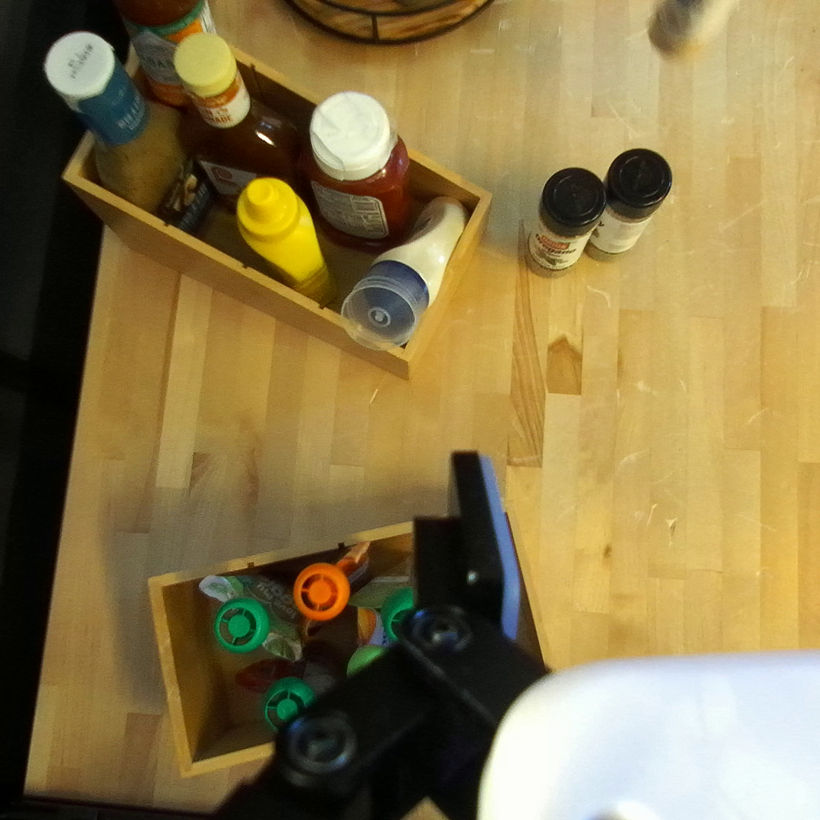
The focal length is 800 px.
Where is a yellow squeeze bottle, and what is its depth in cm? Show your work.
Location: (277, 228)
Opposite edges: (266, 260), (313, 223)
Apparent size = √((313 - 266)² + (260 - 223)²) = 60 px
Real size ≈ 4.0 cm
Distance from the camera = focal length · real size / apparent size = 800 · 4.0 / 60 = 53.3 cm
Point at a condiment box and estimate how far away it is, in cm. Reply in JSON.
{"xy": [212, 257], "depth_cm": 57.2}
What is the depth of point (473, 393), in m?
0.644
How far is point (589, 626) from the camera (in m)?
0.610
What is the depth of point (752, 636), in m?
0.602
